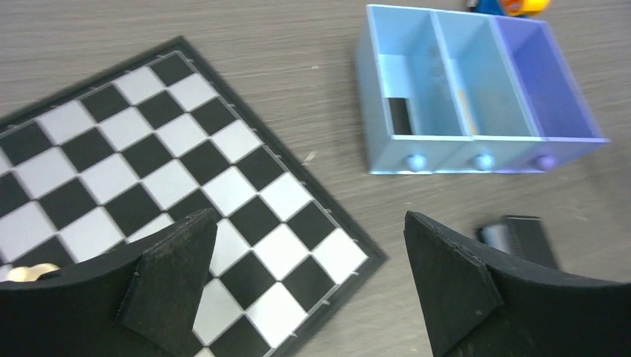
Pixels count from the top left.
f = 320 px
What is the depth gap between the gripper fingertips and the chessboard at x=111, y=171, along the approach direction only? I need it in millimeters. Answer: Around 102 mm to go.
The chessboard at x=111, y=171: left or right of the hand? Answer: Should be left.
